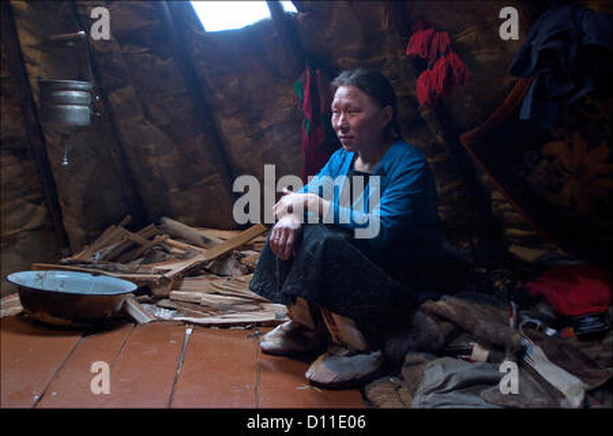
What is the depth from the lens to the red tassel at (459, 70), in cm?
266.8
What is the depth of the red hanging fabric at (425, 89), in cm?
279.3
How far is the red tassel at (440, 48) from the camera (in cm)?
273.2
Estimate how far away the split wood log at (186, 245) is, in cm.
387.1
